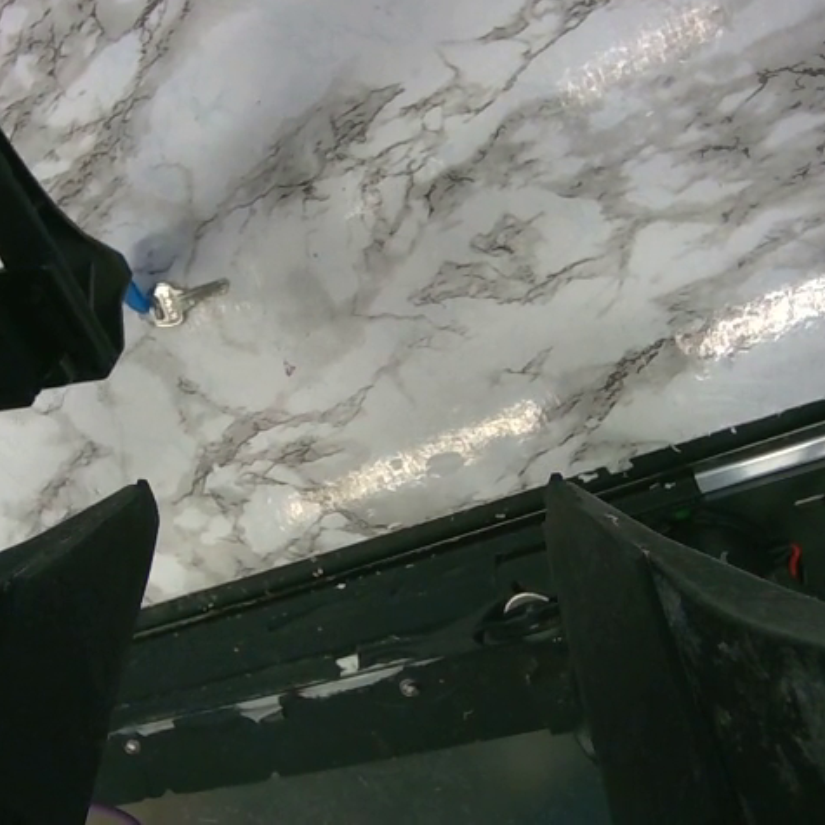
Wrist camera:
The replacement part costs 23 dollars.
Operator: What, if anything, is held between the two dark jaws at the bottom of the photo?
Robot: Nothing is held between the two jaws at the bottom; they are open.
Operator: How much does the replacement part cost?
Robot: The replacement part costs 23 dollars.
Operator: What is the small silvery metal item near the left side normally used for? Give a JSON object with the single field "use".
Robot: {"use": "opening and closing a lock"}
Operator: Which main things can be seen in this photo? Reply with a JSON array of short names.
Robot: ["marble-patterned surface", "silver key", "blue item attached to the key", "black gripper jaws", "black object at the left edge", "dark frame with worn edges"]
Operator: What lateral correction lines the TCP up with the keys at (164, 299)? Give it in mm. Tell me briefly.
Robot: Should be 114 millimeters left.
